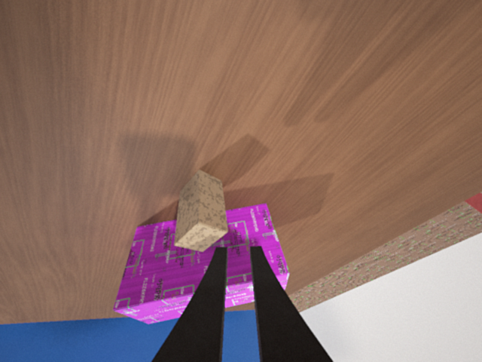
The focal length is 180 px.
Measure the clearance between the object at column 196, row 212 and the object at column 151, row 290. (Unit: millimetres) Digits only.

23

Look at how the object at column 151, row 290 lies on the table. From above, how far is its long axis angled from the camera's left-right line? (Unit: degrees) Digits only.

5

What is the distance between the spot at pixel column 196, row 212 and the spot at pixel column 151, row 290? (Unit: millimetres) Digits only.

85

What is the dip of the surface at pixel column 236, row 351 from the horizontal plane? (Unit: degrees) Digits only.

90

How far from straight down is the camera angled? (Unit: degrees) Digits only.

44

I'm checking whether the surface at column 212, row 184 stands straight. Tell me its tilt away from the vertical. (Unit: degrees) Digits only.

0

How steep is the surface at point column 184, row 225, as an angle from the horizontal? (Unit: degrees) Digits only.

90

